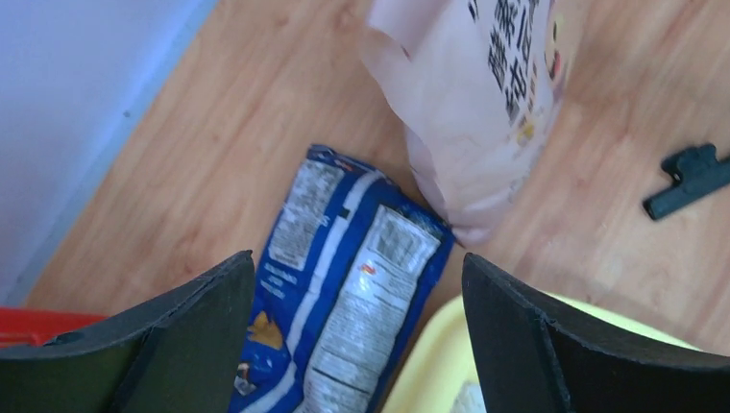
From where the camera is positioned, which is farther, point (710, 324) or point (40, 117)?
point (40, 117)

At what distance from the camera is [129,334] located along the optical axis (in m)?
0.074

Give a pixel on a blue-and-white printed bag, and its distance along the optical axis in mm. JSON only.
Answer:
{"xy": [350, 286], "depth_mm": 336}

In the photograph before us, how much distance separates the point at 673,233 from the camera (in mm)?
361

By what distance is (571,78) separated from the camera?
401 millimetres

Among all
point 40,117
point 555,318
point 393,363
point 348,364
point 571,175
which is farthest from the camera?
point 40,117

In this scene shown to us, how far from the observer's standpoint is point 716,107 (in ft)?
1.229

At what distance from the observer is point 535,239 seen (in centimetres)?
37.9

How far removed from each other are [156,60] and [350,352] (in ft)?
1.349

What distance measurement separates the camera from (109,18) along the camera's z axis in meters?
0.423

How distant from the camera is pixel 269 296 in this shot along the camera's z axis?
1.220 feet

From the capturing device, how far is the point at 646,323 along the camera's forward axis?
351 millimetres

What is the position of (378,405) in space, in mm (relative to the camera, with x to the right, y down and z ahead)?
(11, 165, 339)

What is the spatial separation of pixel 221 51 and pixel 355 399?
1.289 ft

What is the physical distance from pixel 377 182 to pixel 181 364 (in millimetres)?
296

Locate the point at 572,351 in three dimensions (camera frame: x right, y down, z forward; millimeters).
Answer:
(37, 26, 74)

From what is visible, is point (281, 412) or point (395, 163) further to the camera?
point (395, 163)

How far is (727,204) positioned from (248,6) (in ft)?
1.696
